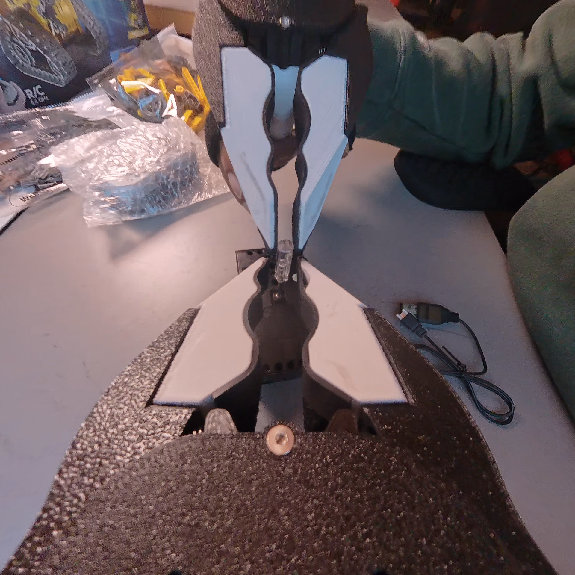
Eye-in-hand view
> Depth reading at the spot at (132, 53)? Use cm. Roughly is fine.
34 centimetres
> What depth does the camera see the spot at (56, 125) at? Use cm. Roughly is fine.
28 centimetres
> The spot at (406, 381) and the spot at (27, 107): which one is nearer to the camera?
the spot at (406, 381)
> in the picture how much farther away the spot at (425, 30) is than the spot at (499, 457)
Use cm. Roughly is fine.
234 centimetres
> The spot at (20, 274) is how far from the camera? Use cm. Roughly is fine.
20 centimetres
